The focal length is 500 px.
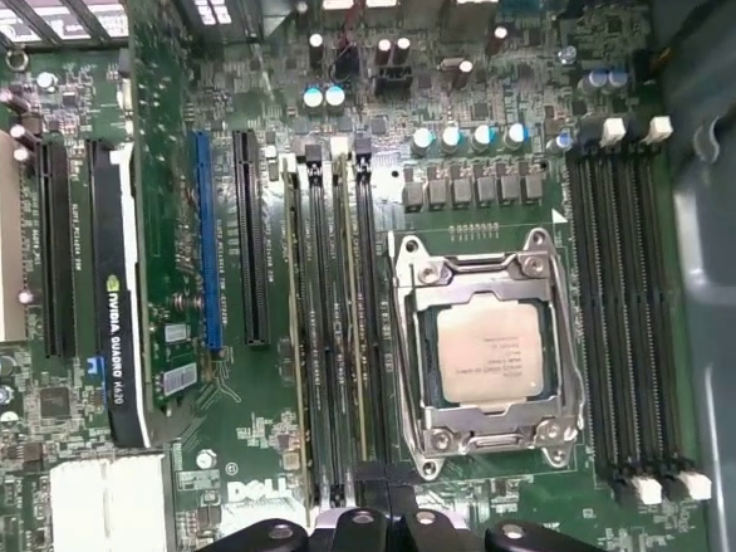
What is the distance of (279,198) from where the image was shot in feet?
0.700

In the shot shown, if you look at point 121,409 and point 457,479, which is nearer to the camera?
point 121,409

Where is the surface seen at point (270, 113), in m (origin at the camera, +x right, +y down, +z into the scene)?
(-0.042, -0.070, 0.217)

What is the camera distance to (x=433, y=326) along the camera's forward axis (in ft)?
0.683

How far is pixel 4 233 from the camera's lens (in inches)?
7.65

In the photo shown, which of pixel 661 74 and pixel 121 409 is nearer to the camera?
pixel 121 409

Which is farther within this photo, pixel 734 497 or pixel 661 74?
pixel 661 74

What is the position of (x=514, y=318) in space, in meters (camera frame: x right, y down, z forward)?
(0.061, 0.018, 0.209)

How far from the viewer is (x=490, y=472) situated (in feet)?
0.685

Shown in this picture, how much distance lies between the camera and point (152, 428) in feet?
0.466

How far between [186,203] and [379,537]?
13.2 cm

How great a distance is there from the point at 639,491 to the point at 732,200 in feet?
0.396

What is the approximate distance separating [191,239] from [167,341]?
1.88 inches

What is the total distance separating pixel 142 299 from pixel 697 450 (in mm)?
230

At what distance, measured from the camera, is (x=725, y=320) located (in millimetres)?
201

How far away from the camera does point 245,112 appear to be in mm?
216

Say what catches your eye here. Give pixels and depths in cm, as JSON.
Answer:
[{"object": "processor", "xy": [487, 350], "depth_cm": 20.7}, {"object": "ram", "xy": [356, 338], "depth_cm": 20.9}]

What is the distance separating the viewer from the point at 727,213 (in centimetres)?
20.1
